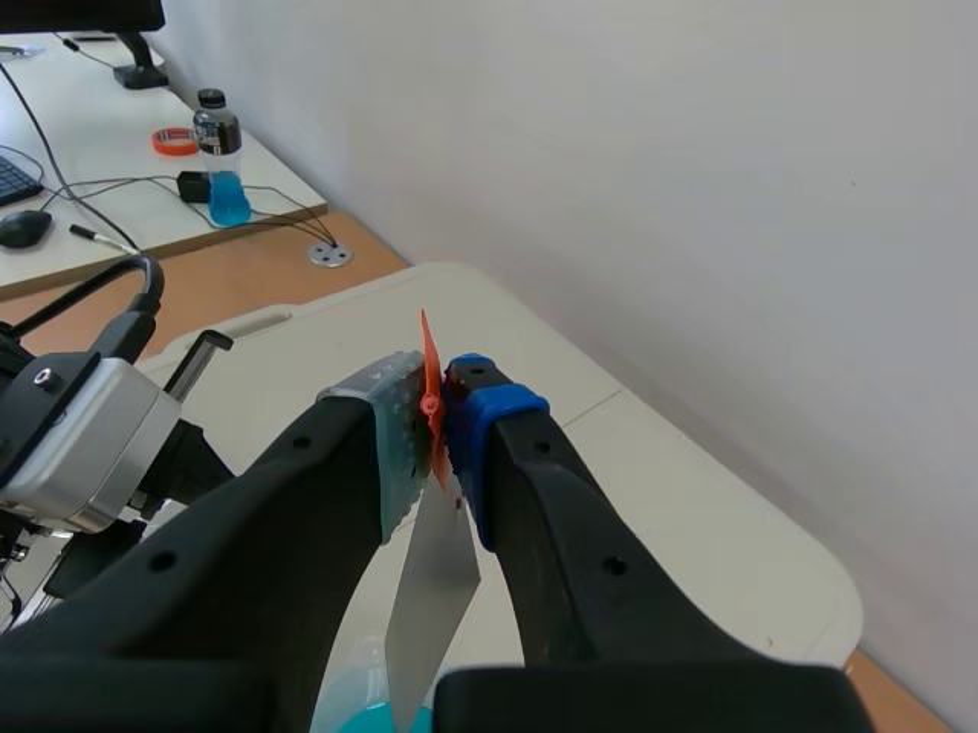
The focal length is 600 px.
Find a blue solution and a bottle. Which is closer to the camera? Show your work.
Blue solution: at (229, 205), depth ~ 103.8 cm
Bottle: at (216, 122), depth ~ 92.7 cm
Comparison: 92.7 < 103.8
Answer: bottle
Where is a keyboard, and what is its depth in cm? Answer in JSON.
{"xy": [19, 187], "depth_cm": 100.7}
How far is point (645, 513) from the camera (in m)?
0.491
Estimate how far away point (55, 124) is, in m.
1.205
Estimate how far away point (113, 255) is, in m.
0.938
